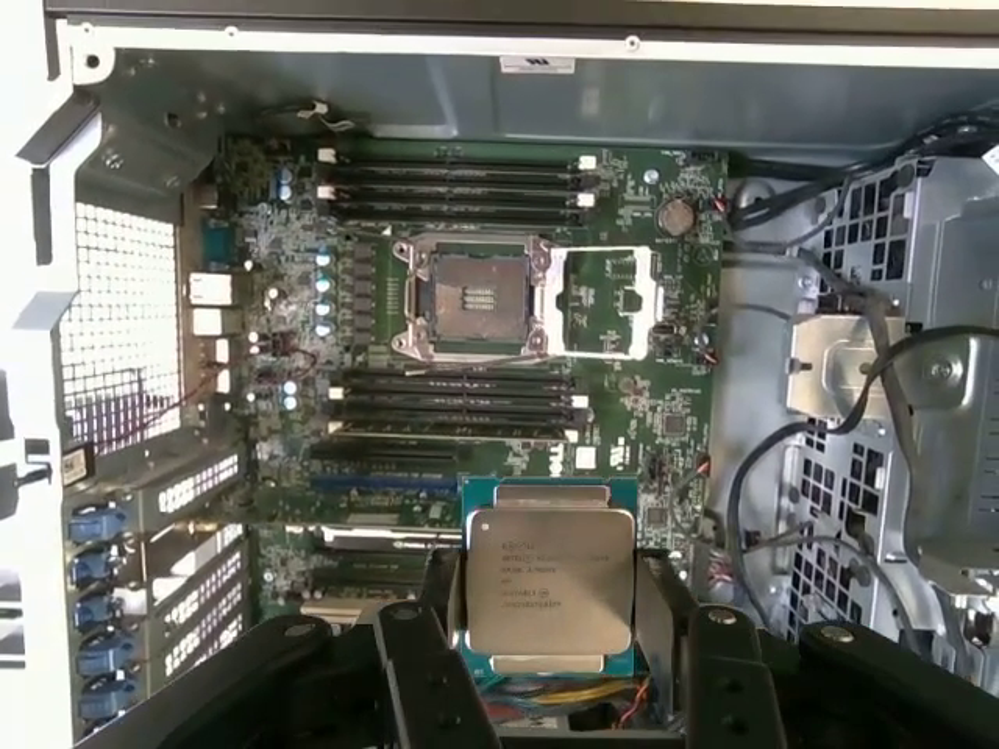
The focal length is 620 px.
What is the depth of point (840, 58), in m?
0.210
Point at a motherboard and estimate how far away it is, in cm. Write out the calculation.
Location: (465, 308)
Edge pixels: (233, 376), (715, 362)
Size in the image = sqrt((715 - 233)^2 + (376 - 362)^2) = 482 px
Physical size: about 28.9 cm
Depth = focal length * physical size / size in the image = 620 * 28.9 / 482 = 37.2 cm
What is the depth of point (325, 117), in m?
0.326
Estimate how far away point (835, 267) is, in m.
0.357
